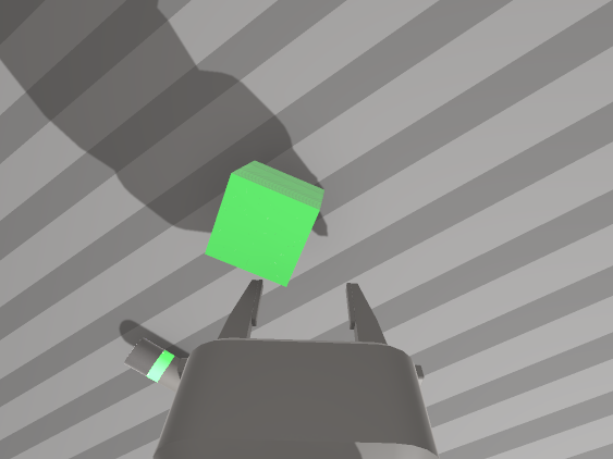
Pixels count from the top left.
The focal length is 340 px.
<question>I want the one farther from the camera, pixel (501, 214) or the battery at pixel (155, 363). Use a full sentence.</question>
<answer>Between the battery at pixel (155, 363) and pixel (501, 214), the one that lies farther from the camera is the battery at pixel (155, 363).</answer>
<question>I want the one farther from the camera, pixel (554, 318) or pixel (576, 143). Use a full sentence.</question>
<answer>Between pixel (576, 143) and pixel (554, 318), the one that lies farther from the camera is pixel (554, 318).</answer>
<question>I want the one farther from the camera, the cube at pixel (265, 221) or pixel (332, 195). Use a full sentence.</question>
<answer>Between pixel (332, 195) and the cube at pixel (265, 221), the one that lies farther from the camera is pixel (332, 195).</answer>
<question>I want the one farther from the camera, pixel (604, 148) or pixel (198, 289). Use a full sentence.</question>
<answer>Between pixel (198, 289) and pixel (604, 148), the one that lies farther from the camera is pixel (198, 289).</answer>
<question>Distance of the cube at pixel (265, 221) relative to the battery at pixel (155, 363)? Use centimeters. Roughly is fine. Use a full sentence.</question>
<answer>The actual distance between the battery at pixel (155, 363) and the cube at pixel (265, 221) is close to 13 centimetres.</answer>
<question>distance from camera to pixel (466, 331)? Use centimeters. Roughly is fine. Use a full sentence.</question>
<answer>The picture puts pixel (466, 331) at a depth of 21 centimetres.</answer>
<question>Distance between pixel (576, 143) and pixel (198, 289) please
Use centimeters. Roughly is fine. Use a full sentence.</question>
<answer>As the crow flies, pixel (576, 143) to pixel (198, 289) is 22 centimetres.</answer>
